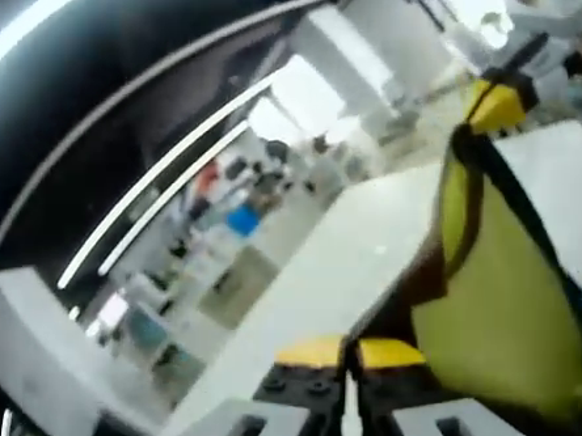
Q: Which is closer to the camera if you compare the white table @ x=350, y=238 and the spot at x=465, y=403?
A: the spot at x=465, y=403
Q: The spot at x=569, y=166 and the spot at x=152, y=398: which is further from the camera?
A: the spot at x=152, y=398
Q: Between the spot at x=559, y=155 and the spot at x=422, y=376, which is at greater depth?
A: the spot at x=559, y=155
